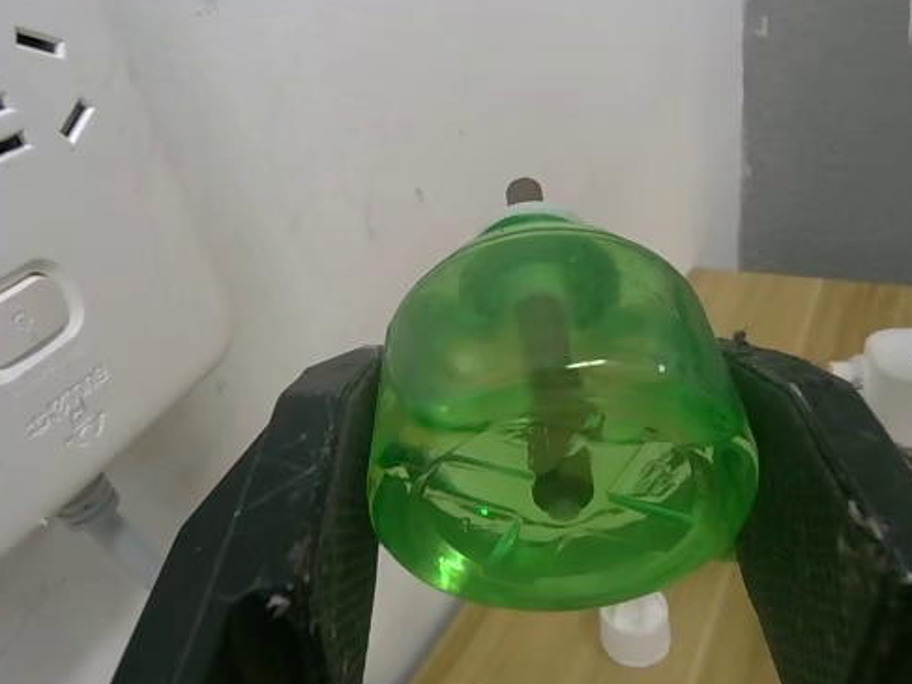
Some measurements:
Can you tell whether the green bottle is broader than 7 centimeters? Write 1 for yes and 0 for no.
0

